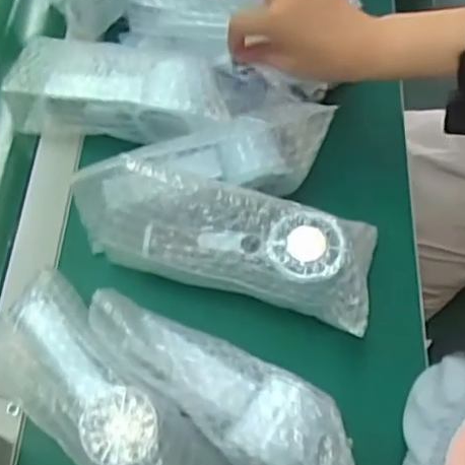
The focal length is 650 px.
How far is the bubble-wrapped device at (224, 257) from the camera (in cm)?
49.1
